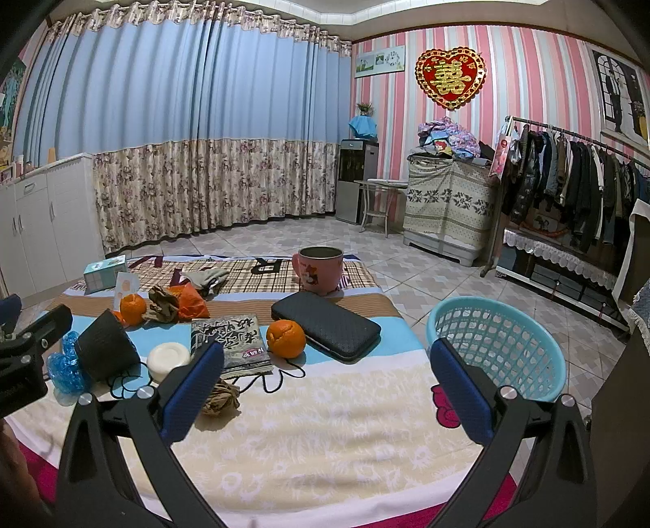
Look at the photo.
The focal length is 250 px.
Along the viewing direction, how far away is point (309, 143)?
Answer: approximately 274 cm
Camera distance of point (349, 400)?
Answer: approximately 23 cm
Work out how far point (158, 209) is from the camera's viewpoint.
Answer: approximately 194 cm
Report the depth value at point (350, 92).
Answer: approximately 281 cm
From the camera's viewpoint, is point (502, 98) closer in than point (471, 301)?
Answer: no
quick q: point (196, 110) under 440 cm from the cam?
Answer: yes
Could you tell me how far apart point (158, 209) and point (502, 98) really are?
Answer: approximately 348 cm
